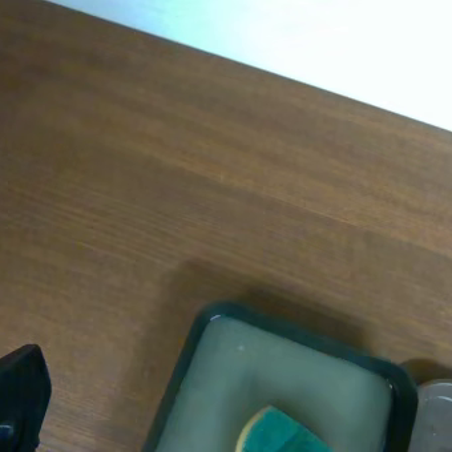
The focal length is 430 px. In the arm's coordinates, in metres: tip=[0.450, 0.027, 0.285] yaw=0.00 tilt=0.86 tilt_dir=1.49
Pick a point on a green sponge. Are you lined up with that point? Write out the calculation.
Green sponge: at (273, 432)
Spot straight below the gripper: (227, 388)
Gap right in the image: about 0.035 m
Gap up in the image: about -0.032 m
Image right, in the arm's axes = (cos(yaw), sin(yaw)) = (cos(0.00), sin(0.00)) = (1.000, 0.000)
Image up, in the arm's axes = (-sin(yaw), cos(yaw)) = (0.000, 1.000)
Move = gap right * image right + gap up * image up = 0.035 * (1.000, 0.000) + (-0.032) * (0.000, 1.000) = (0.035, -0.032) m
New position = tip + move = (0.450, 0.027) + (0.035, -0.032) = (0.485, -0.005) m
Length of the move = sqrt(0.035^2 + (-0.032)^2) = 0.047 m
Lined up (within 0.02 m)? 0.047 >= 0.02, so no
